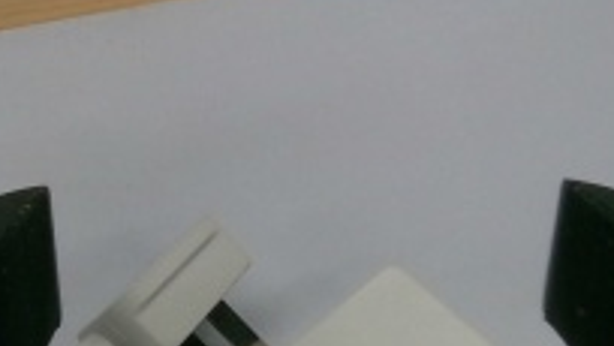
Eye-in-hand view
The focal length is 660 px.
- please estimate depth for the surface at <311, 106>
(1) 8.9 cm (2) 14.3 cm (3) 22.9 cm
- 3
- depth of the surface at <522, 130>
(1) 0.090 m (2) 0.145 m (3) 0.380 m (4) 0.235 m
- 4
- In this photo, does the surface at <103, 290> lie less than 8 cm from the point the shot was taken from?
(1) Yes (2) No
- 2
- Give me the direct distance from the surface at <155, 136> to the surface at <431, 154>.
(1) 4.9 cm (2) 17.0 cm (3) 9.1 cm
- 3
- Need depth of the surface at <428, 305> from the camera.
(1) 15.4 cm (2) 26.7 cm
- 1
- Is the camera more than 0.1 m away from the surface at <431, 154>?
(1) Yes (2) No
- 1
